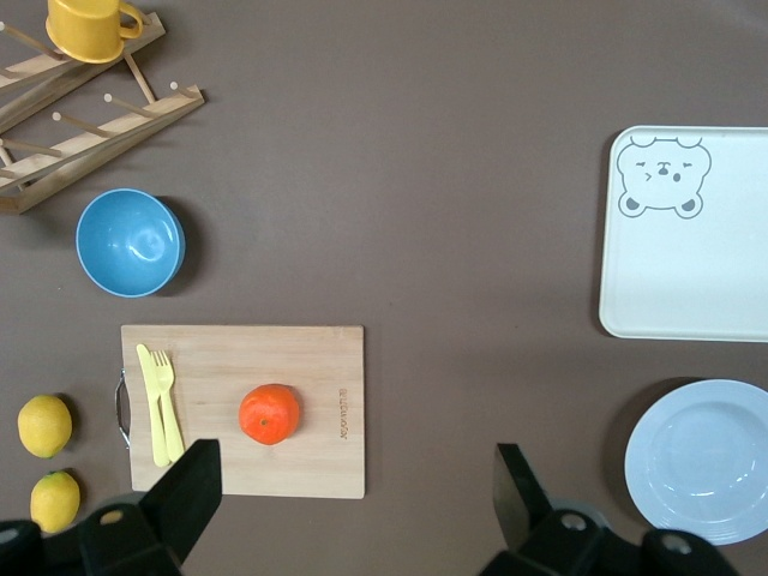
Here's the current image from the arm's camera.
(1) Need the left-right offset of the orange seen at (270, 411) wrt the fingertips.
A. left by 0.134 m
B. right by 0.134 m
Solution: A.
(2) What is the remaining forward travel for the fingers to reach the orange seen at (270, 411)?
A. 0.397 m
B. 0.245 m
C. 0.094 m
D. 0.151 m
Solution: A.
